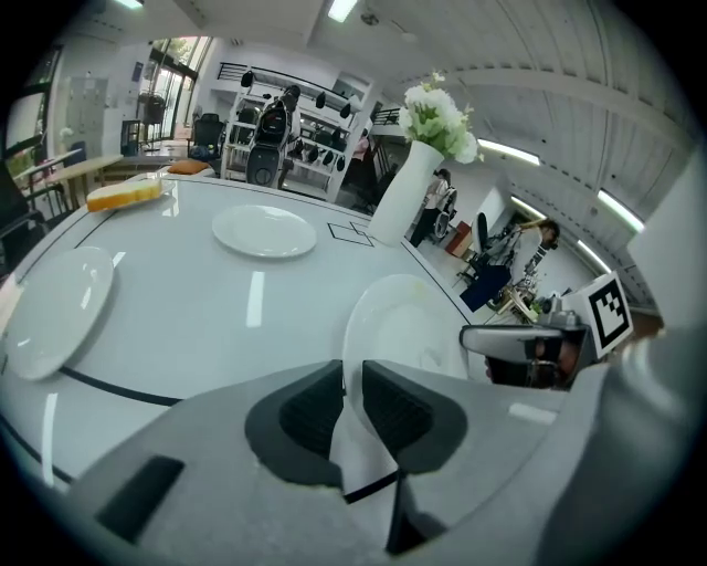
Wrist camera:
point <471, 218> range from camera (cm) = 421
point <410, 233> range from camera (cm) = 352
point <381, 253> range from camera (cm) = 34
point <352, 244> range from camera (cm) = 32
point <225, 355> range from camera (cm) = 10
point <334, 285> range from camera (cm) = 21
